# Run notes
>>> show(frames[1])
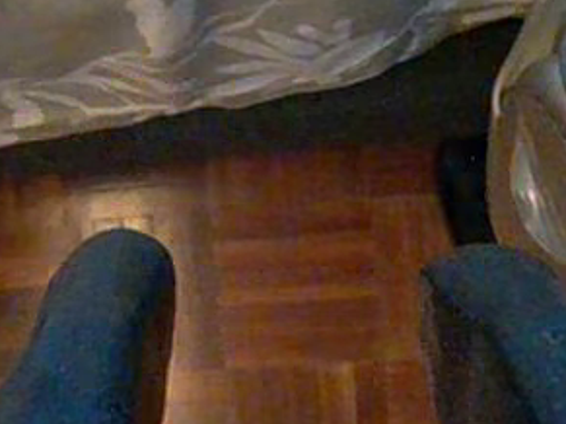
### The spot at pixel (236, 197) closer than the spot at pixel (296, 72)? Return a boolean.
false

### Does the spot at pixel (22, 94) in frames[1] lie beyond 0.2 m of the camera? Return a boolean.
true

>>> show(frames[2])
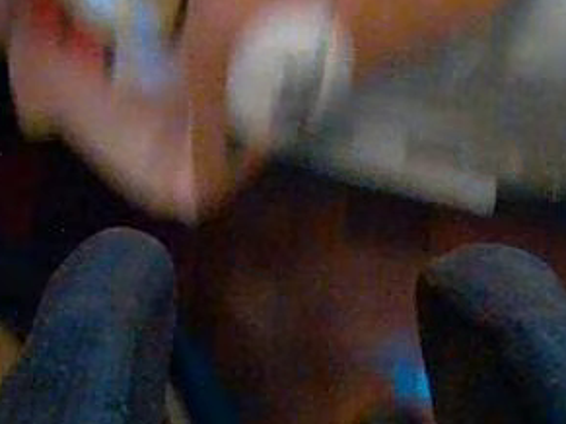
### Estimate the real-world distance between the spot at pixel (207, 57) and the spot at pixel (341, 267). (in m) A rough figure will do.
0.41

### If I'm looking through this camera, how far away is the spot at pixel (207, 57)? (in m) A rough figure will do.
0.28

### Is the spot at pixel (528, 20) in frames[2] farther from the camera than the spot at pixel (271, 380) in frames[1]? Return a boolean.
false

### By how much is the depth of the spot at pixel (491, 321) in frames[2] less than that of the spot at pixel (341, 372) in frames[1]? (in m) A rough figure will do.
0.58

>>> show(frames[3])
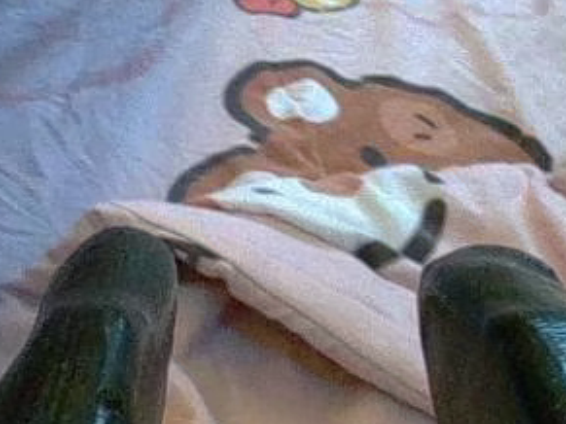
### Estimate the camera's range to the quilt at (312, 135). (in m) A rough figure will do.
0.41

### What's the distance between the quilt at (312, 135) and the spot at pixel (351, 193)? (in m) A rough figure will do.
0.08

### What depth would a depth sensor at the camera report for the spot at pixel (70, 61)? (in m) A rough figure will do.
0.41

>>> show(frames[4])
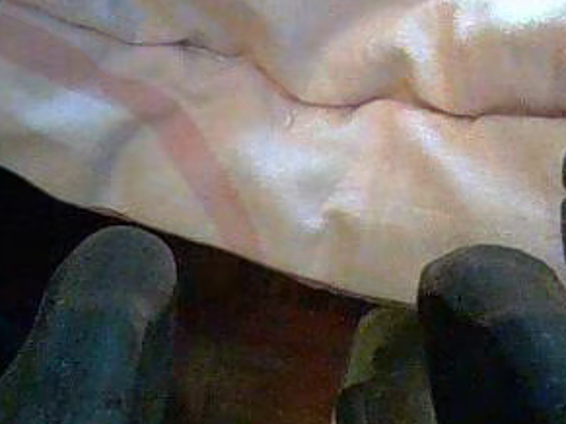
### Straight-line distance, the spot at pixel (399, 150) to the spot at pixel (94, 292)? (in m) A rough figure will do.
0.12

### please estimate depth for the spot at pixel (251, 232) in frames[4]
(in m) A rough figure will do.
0.21

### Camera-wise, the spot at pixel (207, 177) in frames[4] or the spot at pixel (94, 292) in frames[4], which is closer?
spot at pixel (94, 292) in frames[4]

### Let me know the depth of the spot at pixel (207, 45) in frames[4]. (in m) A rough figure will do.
0.21

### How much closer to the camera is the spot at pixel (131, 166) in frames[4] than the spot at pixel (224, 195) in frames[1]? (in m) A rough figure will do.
0.45

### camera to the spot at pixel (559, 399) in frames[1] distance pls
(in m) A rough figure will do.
0.07

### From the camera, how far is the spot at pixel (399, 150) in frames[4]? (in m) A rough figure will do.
0.19

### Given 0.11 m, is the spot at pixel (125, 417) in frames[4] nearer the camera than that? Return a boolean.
true

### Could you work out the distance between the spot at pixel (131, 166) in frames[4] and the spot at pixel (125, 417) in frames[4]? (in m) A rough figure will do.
0.16

